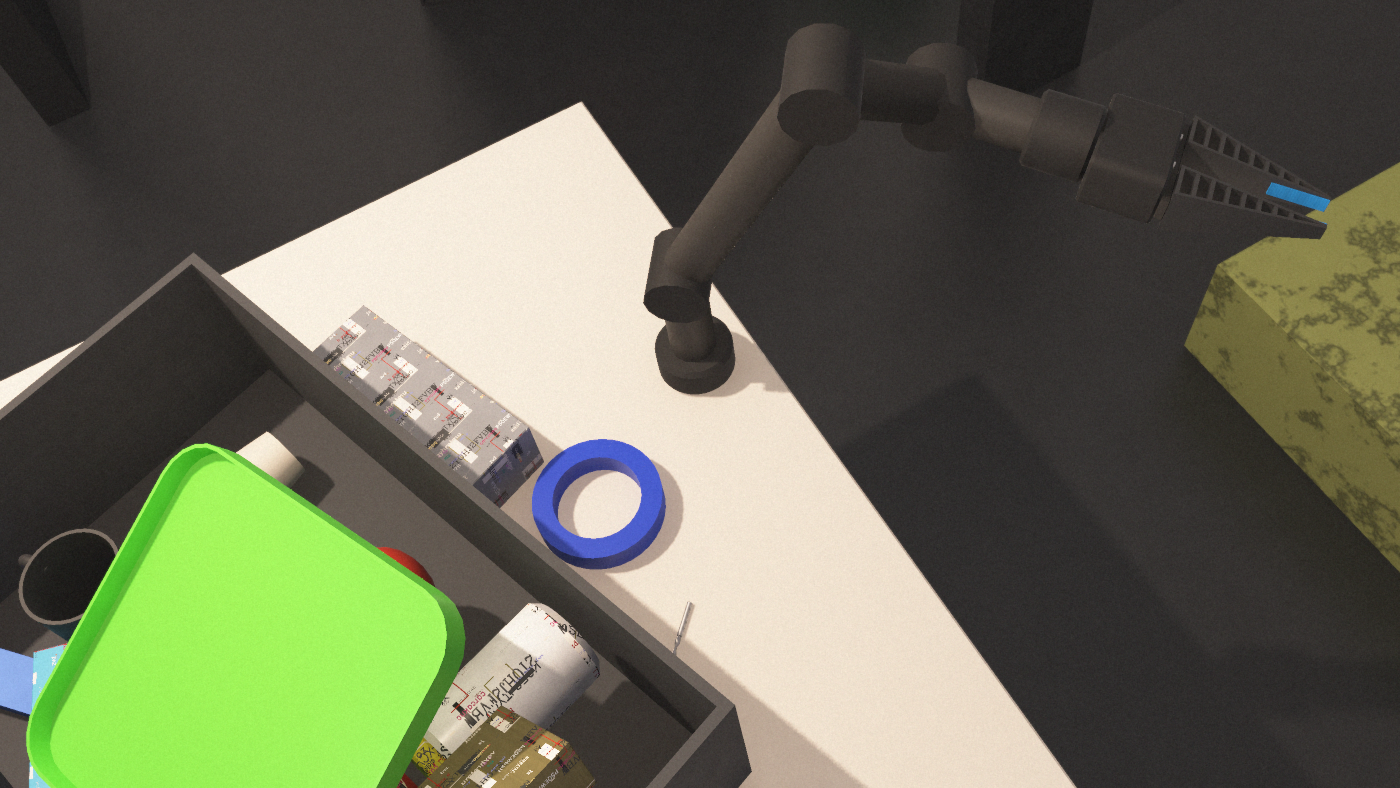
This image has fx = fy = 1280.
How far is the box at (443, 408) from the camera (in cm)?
117.4
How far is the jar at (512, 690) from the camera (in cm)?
84.5
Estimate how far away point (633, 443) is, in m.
1.13
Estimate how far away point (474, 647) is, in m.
1.04
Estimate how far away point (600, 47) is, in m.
2.62
